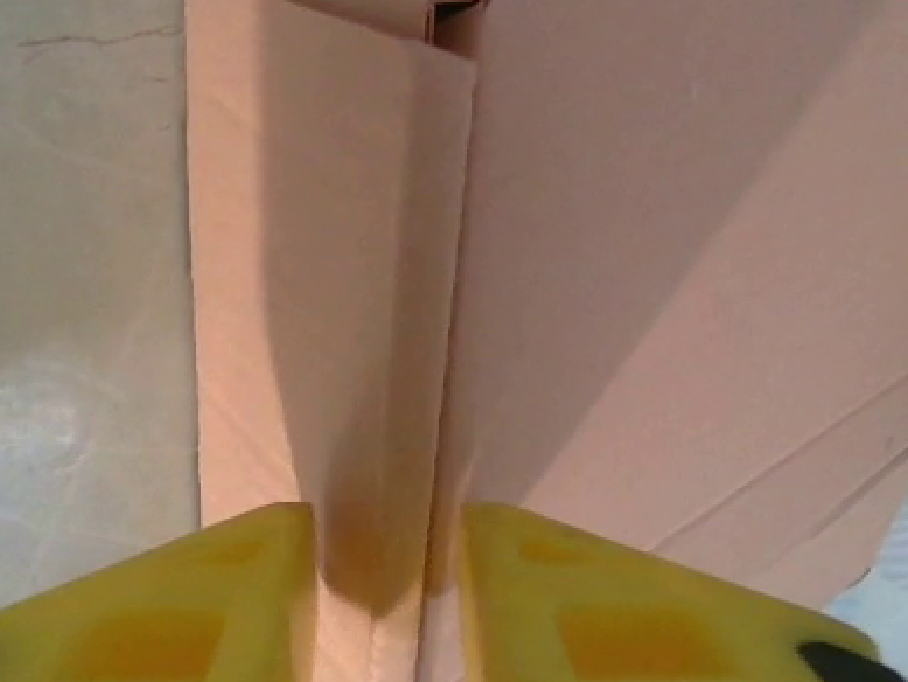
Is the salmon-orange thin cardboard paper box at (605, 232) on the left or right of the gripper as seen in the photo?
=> right
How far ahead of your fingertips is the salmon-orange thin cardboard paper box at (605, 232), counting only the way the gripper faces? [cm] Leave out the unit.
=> 1.8
